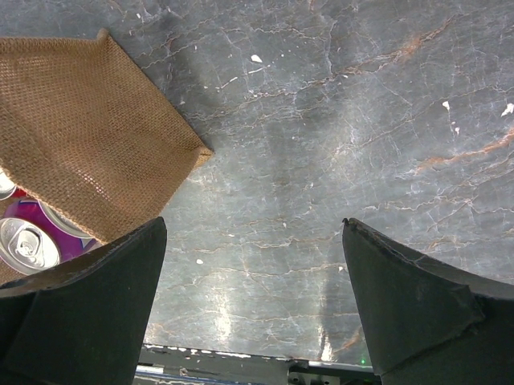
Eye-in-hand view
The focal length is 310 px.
**Question:** With respect to the gripper, is the can at (x=34, y=246) located on the left or on the right?
**Answer:** Left.

